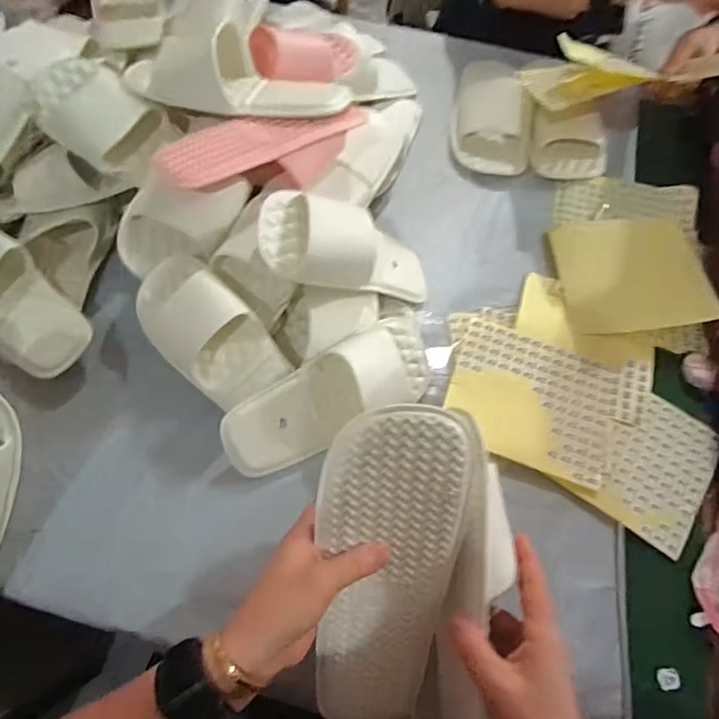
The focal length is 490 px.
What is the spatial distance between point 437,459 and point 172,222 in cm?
35.3

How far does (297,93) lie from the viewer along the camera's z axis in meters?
0.553

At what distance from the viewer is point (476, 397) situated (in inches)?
21.05

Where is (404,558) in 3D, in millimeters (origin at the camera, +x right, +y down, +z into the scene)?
(33, 151, 359)

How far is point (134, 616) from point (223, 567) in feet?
0.295

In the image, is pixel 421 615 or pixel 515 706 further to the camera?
pixel 421 615

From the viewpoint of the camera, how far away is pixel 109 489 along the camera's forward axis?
45.4cm

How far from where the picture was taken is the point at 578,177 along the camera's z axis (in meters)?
0.719

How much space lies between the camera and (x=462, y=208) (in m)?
0.707

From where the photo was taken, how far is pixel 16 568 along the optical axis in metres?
0.427

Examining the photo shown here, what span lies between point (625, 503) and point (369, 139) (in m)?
0.532

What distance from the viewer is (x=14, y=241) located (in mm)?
526

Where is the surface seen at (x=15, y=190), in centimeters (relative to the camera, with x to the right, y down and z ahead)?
(-39.1, -19.1, 54.5)

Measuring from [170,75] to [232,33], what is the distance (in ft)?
0.268

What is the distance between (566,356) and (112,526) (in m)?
0.516

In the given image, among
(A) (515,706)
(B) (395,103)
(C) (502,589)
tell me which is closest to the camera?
(A) (515,706)

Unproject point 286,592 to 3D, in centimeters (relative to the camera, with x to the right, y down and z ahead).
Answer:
(-5.0, 16.1, 32.1)

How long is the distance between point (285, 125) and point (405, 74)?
0.356 meters

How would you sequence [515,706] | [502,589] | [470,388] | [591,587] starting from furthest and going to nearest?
[470,388] > [591,587] > [502,589] > [515,706]

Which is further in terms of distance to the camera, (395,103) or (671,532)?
(395,103)

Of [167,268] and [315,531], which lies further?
[167,268]

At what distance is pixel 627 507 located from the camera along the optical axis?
49.1 centimetres

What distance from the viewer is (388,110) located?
28.92 inches
